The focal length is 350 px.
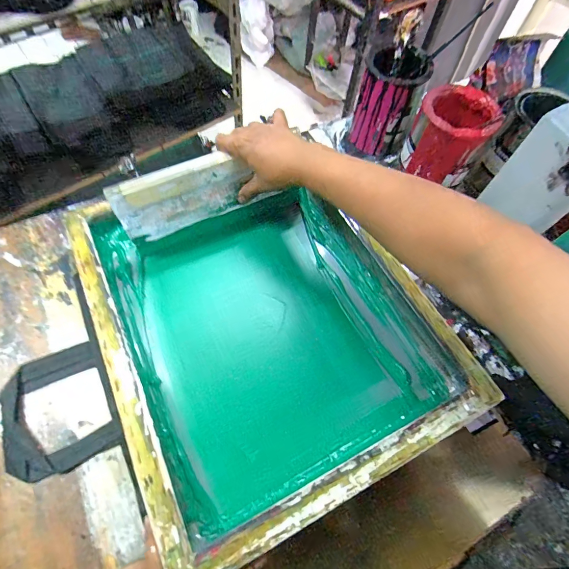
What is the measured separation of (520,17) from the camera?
162.7cm

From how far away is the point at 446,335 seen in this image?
0.444 meters

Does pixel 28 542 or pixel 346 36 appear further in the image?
pixel 346 36

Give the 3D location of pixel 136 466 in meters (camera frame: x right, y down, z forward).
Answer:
(-0.152, 0.188, 0.361)

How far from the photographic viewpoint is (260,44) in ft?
6.878

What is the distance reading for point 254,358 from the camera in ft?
1.520

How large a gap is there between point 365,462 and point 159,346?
28.9 centimetres

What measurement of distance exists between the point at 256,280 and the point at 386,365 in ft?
0.703

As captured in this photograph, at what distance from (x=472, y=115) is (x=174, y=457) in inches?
23.96

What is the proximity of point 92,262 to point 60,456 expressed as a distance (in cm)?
24.1

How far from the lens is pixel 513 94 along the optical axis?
0.520 metres

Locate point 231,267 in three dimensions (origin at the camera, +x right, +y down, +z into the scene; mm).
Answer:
(-80, -26, 524)

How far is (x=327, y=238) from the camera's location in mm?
556

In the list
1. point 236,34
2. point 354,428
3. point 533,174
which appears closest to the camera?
point 354,428

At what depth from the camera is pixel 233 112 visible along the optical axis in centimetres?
130.1

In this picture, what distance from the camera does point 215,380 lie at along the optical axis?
0.449 metres

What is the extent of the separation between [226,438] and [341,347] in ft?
0.594

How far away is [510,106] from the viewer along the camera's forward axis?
0.518 meters

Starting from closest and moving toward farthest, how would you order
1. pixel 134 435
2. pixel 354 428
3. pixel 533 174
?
pixel 134 435, pixel 354 428, pixel 533 174

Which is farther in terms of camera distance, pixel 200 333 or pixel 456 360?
pixel 200 333

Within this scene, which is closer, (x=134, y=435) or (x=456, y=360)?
(x=134, y=435)

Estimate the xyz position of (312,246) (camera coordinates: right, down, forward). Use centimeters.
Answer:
(4.3, -6.0, 54.8)

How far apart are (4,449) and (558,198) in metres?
0.747
